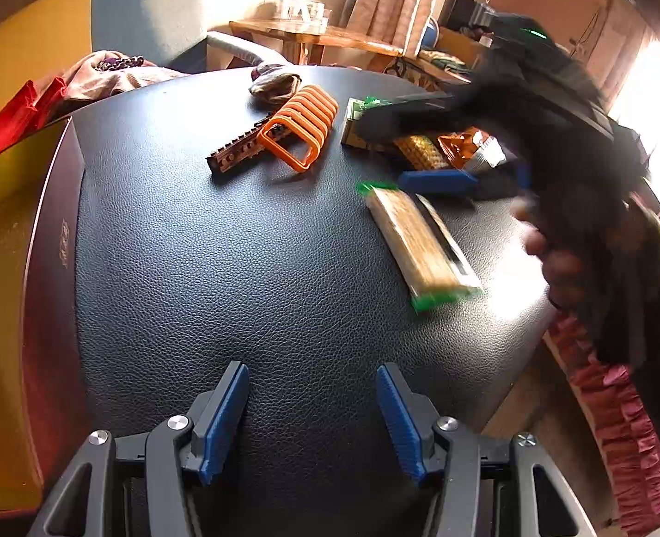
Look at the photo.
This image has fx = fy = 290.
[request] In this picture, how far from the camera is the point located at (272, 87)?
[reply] Its depth is about 282 mm.
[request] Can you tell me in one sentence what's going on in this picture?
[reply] Two blue-padded gripper jaws point at a black leathery surface holding packets and a slotted orange object, while a blurry dark gripper with a hand on it reaches in from the right.
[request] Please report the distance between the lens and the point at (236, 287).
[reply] I'd estimate 149 mm.
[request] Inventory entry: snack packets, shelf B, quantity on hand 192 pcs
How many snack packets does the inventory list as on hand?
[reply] 192 pcs
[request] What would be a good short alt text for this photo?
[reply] Grippers over a black surface with packaged goods and a slotted orange object.
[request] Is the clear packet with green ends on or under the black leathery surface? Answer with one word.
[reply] On
